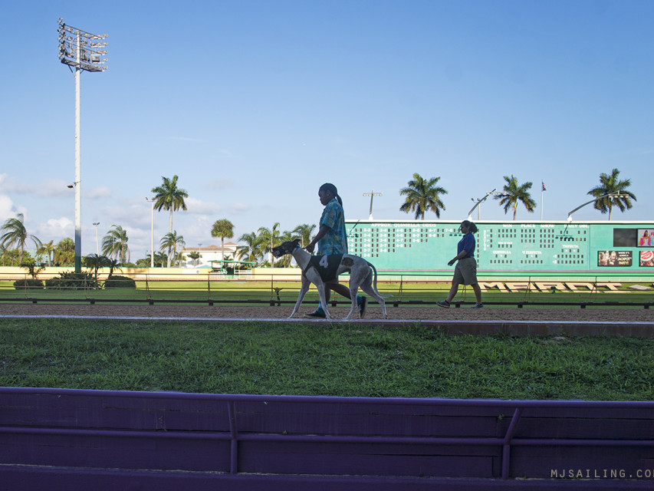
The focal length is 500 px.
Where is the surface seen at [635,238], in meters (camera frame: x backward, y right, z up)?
(-33.04, 20.67, 0.48)

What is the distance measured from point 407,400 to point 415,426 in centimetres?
35

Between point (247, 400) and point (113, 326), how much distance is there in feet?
12.2

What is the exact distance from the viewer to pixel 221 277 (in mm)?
42263

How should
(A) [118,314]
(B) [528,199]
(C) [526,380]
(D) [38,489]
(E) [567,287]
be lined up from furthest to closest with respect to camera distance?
(B) [528,199], (E) [567,287], (A) [118,314], (C) [526,380], (D) [38,489]

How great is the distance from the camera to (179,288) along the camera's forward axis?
25904 millimetres

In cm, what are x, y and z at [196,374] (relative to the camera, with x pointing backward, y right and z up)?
(-460, -120, -119)

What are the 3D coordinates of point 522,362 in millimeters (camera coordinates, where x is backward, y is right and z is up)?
(-4872, 1929, -1154)

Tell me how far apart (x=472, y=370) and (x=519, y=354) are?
0.73 m

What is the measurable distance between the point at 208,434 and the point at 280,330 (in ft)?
9.04

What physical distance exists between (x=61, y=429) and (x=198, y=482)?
1.06 meters

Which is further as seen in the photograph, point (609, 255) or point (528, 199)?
point (528, 199)

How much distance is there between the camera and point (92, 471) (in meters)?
3.40

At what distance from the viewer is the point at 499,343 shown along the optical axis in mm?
5489

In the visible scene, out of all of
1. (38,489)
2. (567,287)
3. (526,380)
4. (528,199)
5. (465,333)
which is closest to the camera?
(38,489)

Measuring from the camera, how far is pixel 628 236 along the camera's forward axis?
33172 mm

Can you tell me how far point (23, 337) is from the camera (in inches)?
223

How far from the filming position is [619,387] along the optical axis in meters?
4.41

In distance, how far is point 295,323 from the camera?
645 cm

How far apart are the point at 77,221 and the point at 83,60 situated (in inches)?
593

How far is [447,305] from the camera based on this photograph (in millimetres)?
9575

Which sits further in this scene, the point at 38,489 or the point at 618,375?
the point at 618,375

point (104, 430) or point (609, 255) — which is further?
point (609, 255)
